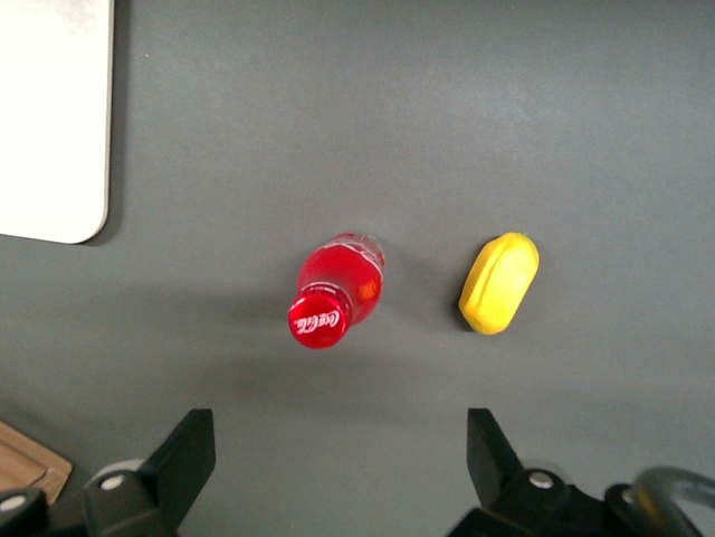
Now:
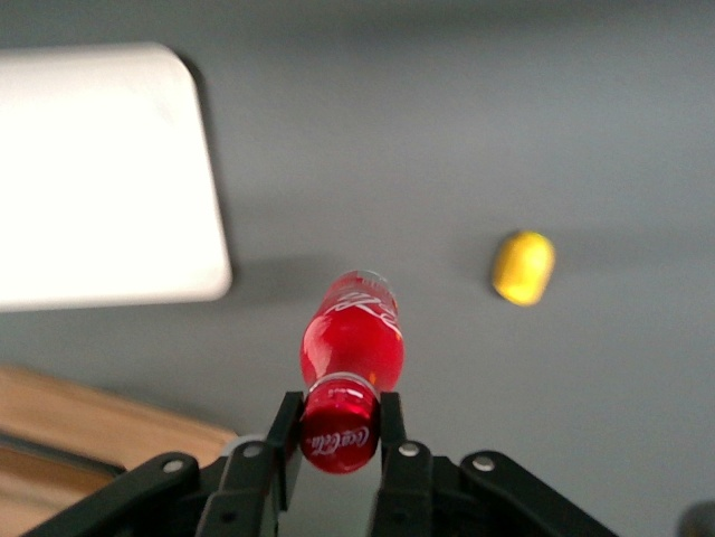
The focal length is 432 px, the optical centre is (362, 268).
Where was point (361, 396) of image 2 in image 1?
moved
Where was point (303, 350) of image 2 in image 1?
moved
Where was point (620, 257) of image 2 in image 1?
[630, 296]
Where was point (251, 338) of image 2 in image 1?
[116, 313]
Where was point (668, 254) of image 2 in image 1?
[697, 305]
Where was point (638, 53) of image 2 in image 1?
[676, 19]
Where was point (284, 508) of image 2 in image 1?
on the gripper
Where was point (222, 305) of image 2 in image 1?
[87, 258]
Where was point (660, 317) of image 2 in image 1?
[680, 397]
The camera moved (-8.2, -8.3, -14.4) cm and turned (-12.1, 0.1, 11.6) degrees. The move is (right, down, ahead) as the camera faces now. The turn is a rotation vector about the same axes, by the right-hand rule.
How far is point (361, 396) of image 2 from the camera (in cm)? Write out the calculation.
Same point in image 1: it moved, so can't triangulate
Depth ≈ 14.0 cm
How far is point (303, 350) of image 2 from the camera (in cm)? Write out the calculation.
Same point in image 1: it moved, so can't triangulate
Depth ≈ 20.1 cm
